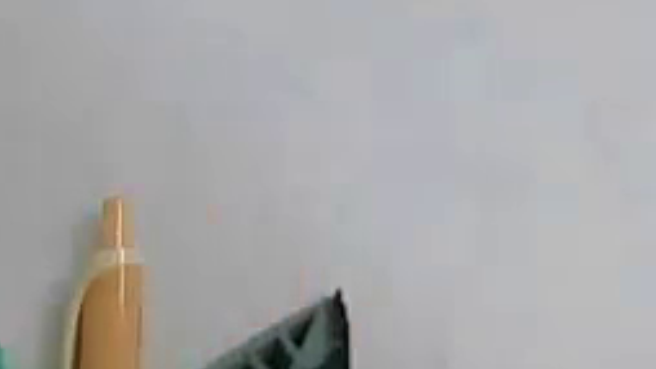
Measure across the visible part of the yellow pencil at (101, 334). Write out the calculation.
True span ~ 1.5 cm
Edges: (65, 332), (142, 338)
Apparent span = sqrt((142 - 65)**2 + (338 - 332)**2) = 77 px
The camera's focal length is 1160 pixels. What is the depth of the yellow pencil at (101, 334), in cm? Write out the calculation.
Distance = focal length * true span / apparent span = 1160 * 1.5 / 77 = 22.6 cm
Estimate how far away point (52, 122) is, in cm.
24.3
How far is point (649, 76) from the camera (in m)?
0.281
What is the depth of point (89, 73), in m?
0.249
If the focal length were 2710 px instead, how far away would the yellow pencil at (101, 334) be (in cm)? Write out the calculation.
Distance = focal length * true span / apparent span = 2710 * 1.5 / 77 = 52.8 cm
